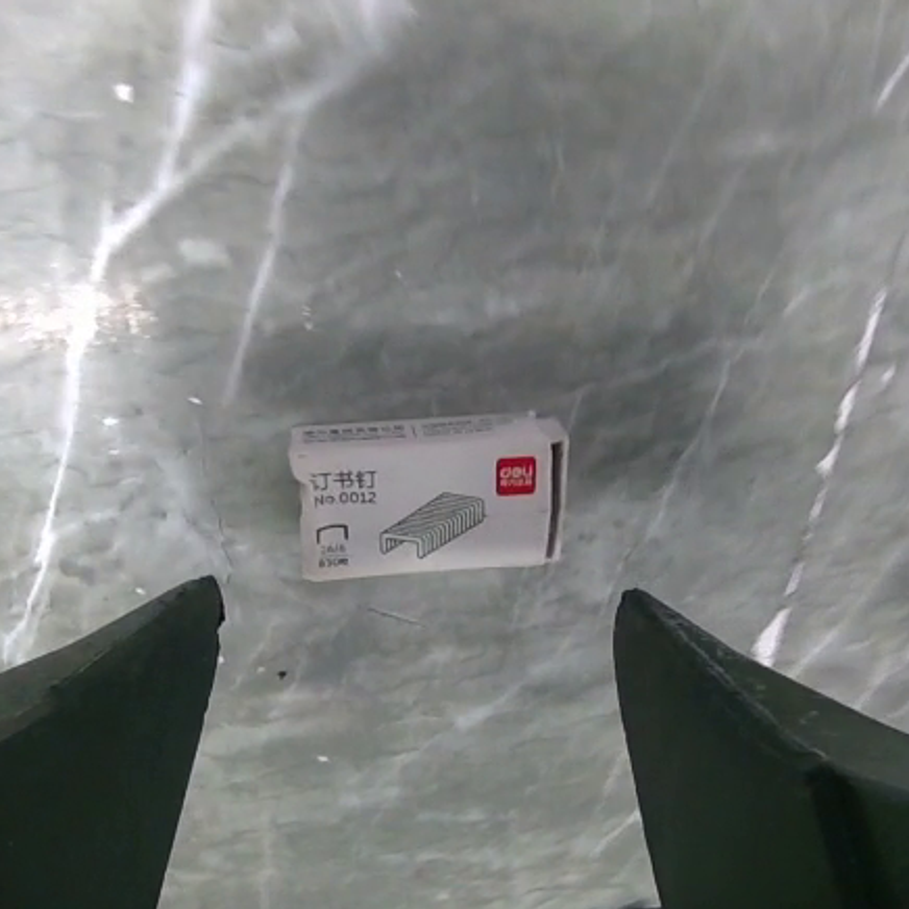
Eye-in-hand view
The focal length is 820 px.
[request] Tell me the distance from the camera to the small white staple box @ <430, 495>. Tell me briefly.
[reply] Somewhere near 170 millimetres.
[request] How wide does the small white staple box @ <430, 495> measure? Tell me briefly.
[reply] Somewhere near 32 millimetres.
[request] How long is the small white staple box @ <430, 495>, as best you can tell? Tell me briefly.
[reply] Maybe 55 millimetres.
